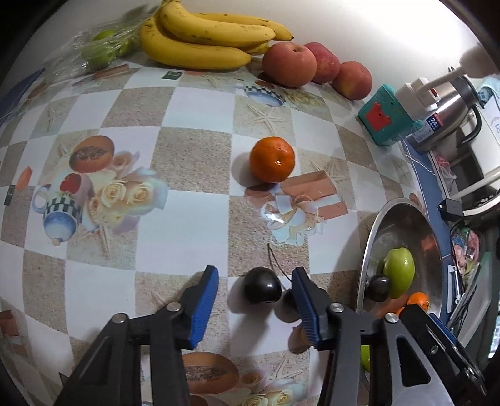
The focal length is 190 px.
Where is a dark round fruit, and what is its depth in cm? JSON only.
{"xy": [261, 282], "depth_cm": 11.6}
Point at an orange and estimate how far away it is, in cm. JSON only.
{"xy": [271, 157], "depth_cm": 13.4}
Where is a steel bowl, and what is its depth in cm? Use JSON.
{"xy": [400, 224], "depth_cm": 19.5}
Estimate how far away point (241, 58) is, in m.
0.177
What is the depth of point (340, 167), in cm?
19.4
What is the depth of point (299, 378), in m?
0.119
